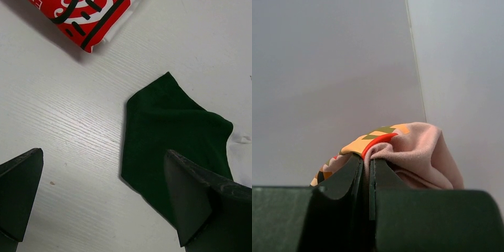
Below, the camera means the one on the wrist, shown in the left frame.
Operator: Work out how far point (251, 185) is from the camera's viewpoint.
A: 0.68 meters B: 0.38 meters
Robot: B
Operator: How far does the camera sit from the green shirt at (172, 133)?
A: 0.24 meters B: 0.34 meters
Robot: B
Operator: From the camera's point of view, is point (249, 166) more than 0.78 meters away?
A: Yes B: No
Robot: B
